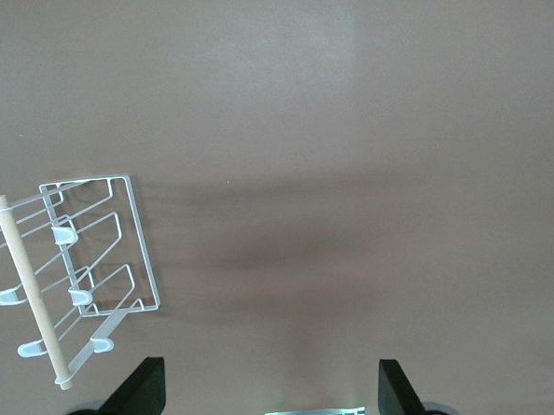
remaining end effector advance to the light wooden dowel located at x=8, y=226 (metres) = 0.225
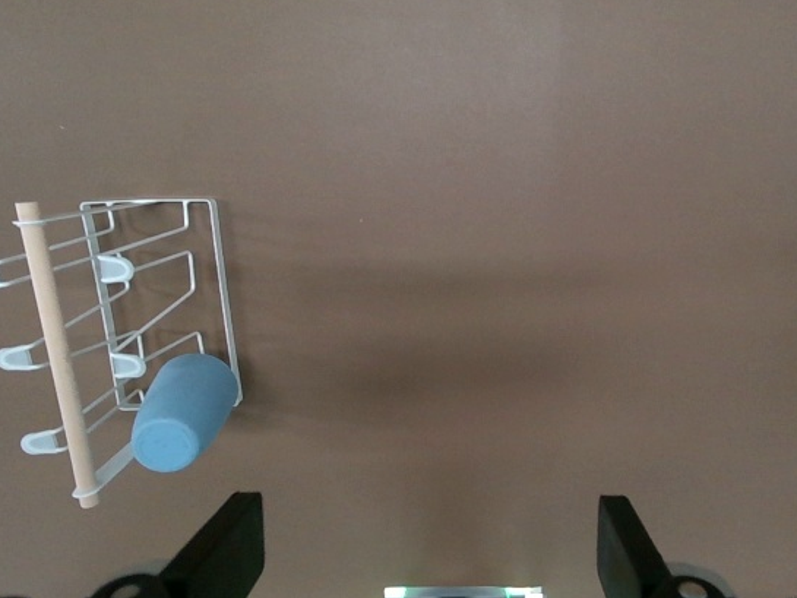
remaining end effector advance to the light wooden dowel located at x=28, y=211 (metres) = 0.250
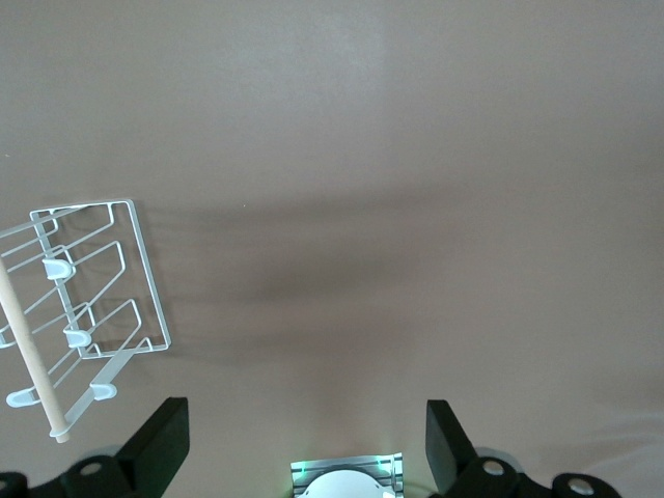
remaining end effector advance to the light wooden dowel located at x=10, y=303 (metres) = 0.229
